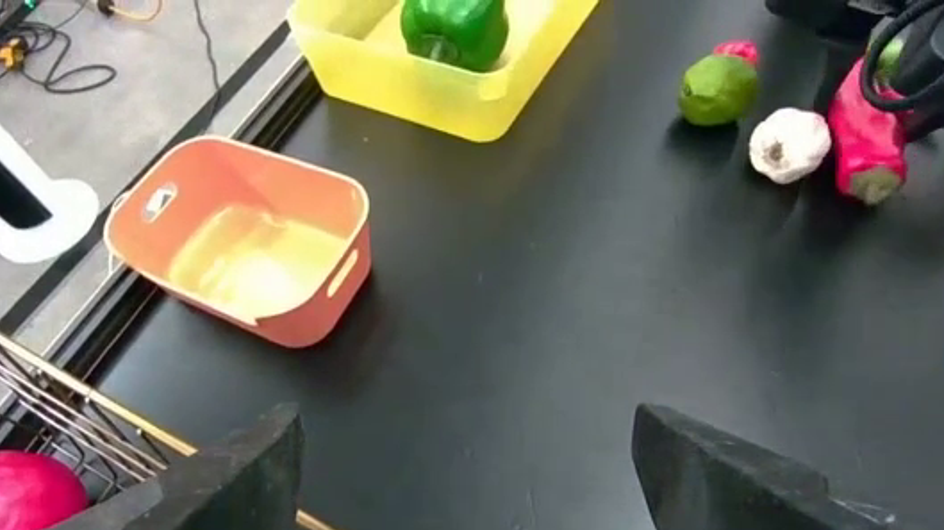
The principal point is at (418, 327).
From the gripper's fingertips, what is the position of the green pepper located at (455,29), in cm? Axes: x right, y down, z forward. (1.6, -23.3, 30.4)
